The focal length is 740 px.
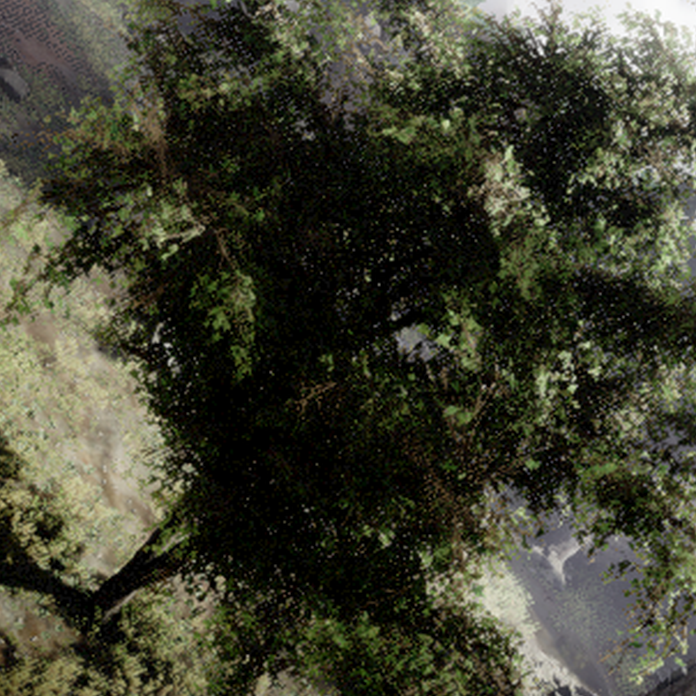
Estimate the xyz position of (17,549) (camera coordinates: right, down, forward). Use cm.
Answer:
(-478, 290, 989)

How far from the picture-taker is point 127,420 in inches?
585

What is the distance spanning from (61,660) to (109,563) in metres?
2.51

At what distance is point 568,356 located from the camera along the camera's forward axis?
8.38 m

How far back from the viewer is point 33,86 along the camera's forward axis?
71.4ft

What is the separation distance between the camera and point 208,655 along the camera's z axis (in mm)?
11356

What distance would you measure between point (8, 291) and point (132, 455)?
408 centimetres

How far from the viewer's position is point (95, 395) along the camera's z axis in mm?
14372

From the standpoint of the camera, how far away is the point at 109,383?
15.0m

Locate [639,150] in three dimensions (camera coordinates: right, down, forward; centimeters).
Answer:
(265, -170, 763)

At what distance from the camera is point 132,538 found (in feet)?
40.2

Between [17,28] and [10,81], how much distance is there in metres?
4.35

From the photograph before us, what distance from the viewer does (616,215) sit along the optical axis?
7.73 m

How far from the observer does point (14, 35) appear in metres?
23.4

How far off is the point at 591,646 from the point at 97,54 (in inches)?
1058

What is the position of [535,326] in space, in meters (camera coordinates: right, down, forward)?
(1.92, -0.13, 8.09)
